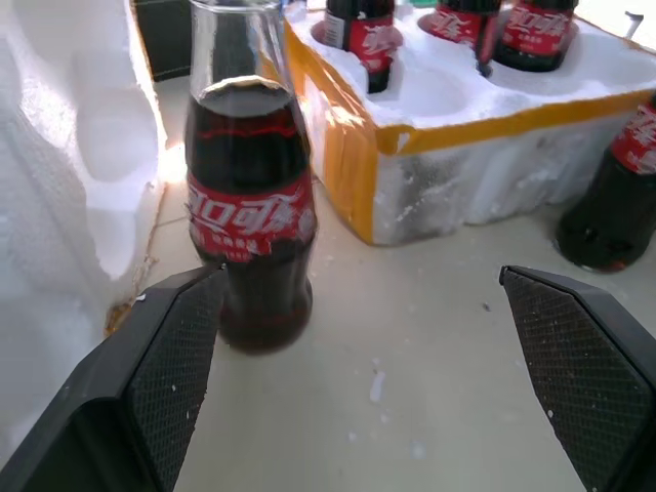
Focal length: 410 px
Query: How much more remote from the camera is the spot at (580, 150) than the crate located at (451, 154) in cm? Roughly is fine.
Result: 4 cm.
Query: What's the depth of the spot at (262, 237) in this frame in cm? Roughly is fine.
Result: 17 cm.
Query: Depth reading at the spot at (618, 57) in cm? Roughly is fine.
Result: 31 cm.
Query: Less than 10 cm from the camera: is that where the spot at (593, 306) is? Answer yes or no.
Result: Yes.
